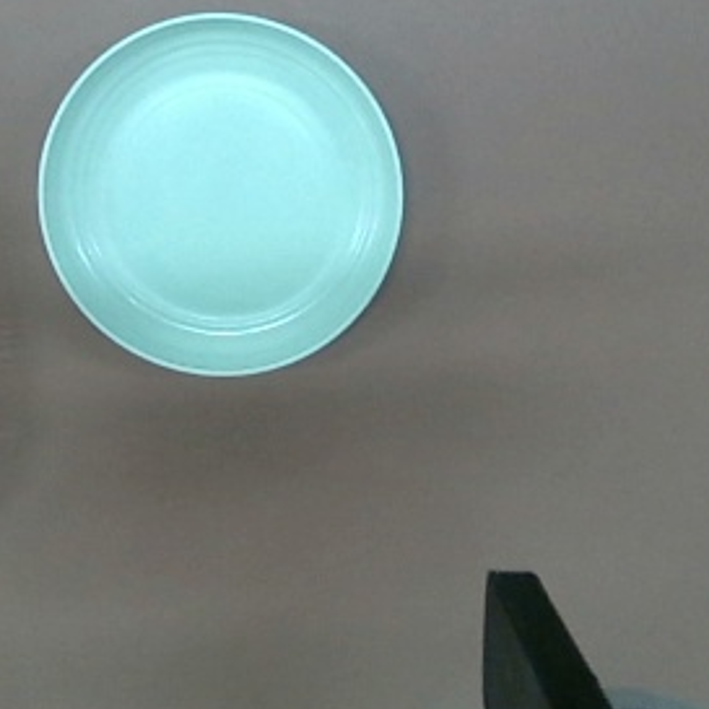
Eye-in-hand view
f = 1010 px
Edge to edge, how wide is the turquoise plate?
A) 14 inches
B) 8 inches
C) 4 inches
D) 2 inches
B
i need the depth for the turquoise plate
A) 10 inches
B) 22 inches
B
